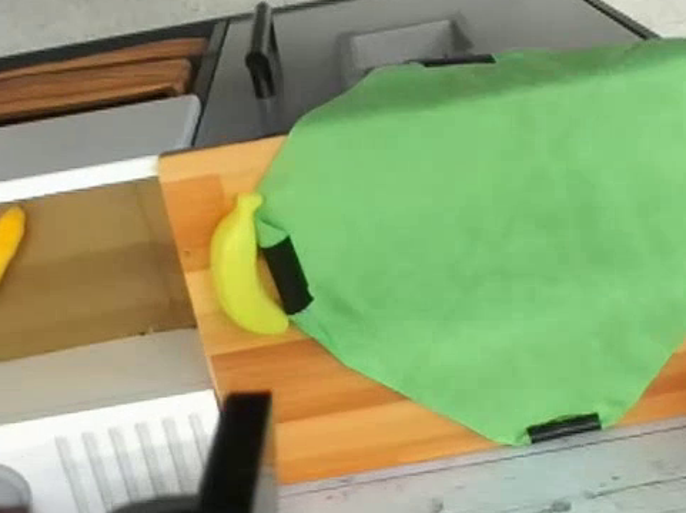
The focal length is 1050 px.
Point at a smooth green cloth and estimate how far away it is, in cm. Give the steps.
Pixel: (529, 225)
Edge pixels: (486, 58), (521, 445)
Apparent size = √((521 − 486)² + (445 − 58)²) = 389 px
Real size ≈ 26.6 cm
Depth = focal length × real size / apparent size = 1050 × 26.6 / 389 = 71.8 cm
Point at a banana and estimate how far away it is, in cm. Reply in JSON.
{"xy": [237, 267], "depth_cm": 64.4}
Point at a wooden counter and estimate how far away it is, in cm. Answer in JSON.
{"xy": [358, 418], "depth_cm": 71.7}
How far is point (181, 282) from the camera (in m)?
0.76
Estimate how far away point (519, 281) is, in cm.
68.6
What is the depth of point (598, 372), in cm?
72.8
